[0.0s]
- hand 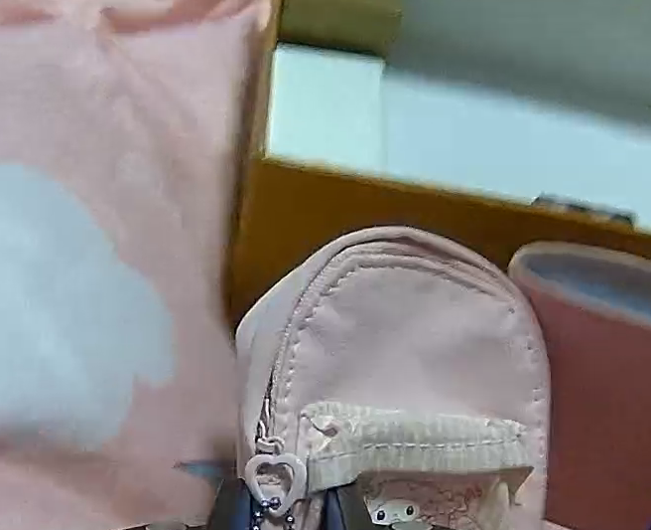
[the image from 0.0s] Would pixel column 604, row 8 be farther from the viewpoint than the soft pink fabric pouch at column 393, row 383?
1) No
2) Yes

2) Yes

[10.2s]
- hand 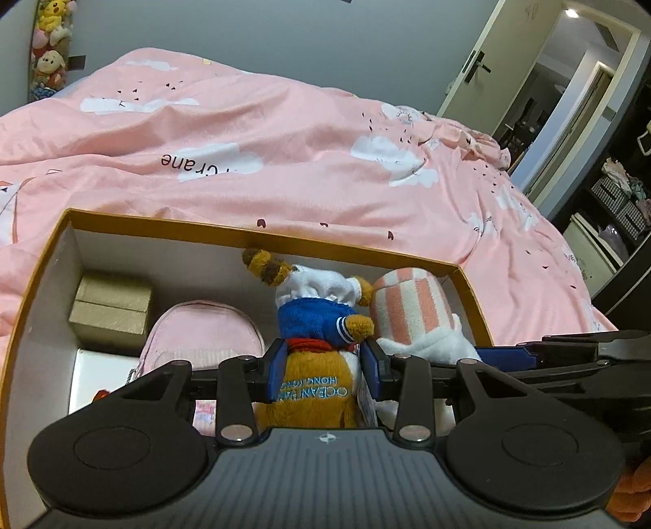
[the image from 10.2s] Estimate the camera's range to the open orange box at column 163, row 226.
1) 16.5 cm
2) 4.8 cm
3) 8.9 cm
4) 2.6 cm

1) 16.5 cm

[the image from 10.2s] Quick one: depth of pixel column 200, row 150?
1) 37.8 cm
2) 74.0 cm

1) 37.8 cm

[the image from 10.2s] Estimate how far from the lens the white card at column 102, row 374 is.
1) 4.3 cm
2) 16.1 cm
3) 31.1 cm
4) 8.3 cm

2) 16.1 cm

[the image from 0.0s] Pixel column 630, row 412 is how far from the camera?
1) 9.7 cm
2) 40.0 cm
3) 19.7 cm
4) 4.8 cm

3) 19.7 cm

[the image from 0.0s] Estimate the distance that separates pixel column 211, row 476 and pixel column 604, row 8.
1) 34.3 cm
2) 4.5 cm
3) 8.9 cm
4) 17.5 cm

1) 34.3 cm

